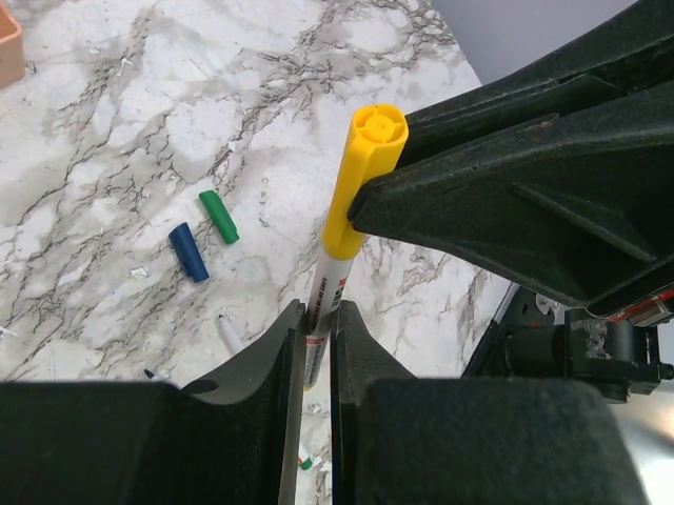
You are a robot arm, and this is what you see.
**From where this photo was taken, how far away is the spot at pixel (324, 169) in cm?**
37.3 centimeters

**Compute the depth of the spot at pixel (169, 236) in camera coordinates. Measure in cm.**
28.0 centimeters

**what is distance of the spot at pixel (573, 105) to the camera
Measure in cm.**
9.1 centimeters

